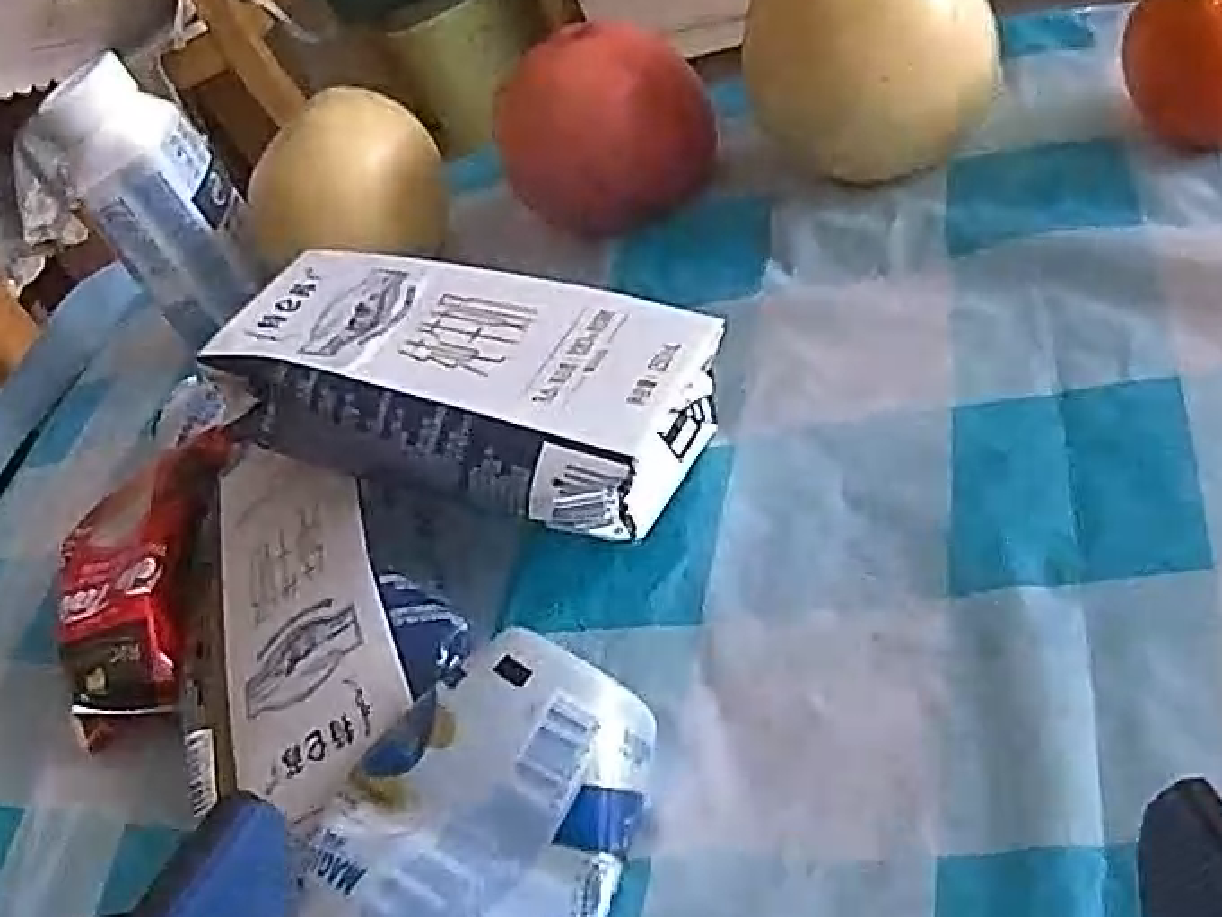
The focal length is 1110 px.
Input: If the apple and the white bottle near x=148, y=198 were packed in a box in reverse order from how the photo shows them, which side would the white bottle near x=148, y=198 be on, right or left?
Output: right
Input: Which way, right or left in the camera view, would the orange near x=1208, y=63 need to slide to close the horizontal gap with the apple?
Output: left
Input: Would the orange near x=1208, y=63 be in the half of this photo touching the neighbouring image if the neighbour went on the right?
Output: yes
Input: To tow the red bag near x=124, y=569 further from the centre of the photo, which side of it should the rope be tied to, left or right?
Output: left
